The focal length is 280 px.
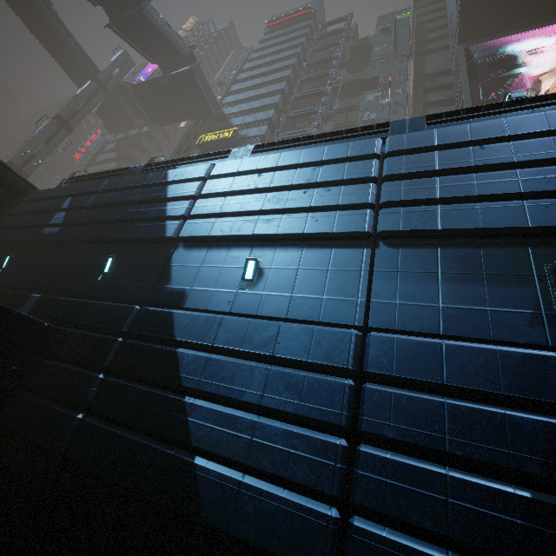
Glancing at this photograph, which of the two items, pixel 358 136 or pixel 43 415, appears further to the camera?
pixel 358 136

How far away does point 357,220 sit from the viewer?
22.1ft

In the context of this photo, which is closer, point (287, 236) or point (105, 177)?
point (287, 236)

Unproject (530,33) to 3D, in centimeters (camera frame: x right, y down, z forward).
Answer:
(3861, -3741, 4253)

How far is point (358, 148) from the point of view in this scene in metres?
8.12

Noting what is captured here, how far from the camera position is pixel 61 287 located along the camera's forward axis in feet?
32.3

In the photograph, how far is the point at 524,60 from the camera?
43.1 m

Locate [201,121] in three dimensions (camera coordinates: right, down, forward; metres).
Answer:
(-11.11, -22.65, 40.16)

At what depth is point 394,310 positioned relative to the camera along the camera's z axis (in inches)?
217

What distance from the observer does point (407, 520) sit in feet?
12.3

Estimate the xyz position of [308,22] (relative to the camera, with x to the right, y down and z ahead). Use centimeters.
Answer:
(470, -3903, 4241)

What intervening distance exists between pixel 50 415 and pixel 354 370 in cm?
726

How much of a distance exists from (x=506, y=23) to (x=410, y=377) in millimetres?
39829

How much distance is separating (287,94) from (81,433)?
3901 cm

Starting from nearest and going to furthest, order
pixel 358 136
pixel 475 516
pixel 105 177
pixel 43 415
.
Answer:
pixel 475 516
pixel 43 415
pixel 358 136
pixel 105 177

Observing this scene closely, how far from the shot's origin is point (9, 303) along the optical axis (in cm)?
1002

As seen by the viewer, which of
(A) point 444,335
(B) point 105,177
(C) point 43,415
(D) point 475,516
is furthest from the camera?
(B) point 105,177

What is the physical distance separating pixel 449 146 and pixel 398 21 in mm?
47830

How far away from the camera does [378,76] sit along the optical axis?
3366 cm

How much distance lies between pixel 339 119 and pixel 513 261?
3202cm

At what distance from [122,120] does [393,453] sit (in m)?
56.8

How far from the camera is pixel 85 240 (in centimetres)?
1068

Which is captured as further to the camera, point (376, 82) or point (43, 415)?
point (376, 82)
